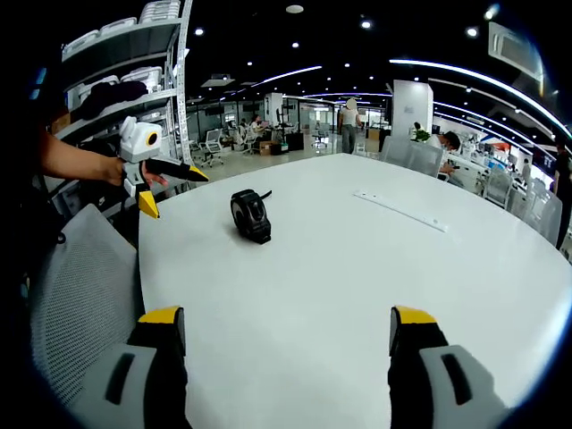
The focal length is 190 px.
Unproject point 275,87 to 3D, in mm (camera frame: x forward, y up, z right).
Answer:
(5207, 4510, -458)

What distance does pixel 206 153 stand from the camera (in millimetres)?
4291

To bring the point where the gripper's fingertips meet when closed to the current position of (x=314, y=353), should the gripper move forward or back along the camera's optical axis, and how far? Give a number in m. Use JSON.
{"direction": "forward", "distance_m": 0.043}

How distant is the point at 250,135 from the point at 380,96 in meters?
4.481

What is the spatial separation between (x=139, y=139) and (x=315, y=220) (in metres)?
0.381

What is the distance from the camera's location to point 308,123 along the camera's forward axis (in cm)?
550.4

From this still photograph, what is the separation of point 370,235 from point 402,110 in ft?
20.044

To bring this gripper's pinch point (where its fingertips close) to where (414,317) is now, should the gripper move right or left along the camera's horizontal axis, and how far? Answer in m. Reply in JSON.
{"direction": "right", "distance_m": 0.068}

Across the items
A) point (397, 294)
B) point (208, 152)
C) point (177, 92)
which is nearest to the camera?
point (397, 294)

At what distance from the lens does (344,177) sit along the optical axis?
0.675 m

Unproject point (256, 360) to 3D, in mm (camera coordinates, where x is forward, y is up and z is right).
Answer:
(161, -149, -35)

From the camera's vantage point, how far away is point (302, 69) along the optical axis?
13.104 ft

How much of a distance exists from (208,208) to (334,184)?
1.295ft

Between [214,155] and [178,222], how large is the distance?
486.6 centimetres

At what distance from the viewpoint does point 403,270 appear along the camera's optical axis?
0.266m

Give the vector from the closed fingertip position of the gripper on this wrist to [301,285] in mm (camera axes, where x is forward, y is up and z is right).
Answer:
(131, -29, 13)

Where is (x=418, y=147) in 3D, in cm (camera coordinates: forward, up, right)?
(93.4, 47.3, 82.4)

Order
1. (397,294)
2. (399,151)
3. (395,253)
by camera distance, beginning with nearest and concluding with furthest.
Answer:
(397,294)
(395,253)
(399,151)

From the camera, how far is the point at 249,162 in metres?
4.175

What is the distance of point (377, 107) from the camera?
4.930m

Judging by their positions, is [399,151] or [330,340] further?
[399,151]

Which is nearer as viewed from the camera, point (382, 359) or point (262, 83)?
point (382, 359)

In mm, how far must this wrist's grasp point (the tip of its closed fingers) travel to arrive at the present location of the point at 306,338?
95

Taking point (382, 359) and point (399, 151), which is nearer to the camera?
point (382, 359)

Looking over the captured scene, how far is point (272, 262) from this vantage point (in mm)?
300

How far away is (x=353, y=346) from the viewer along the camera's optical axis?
0.560ft

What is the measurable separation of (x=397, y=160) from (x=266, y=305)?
1.223 metres
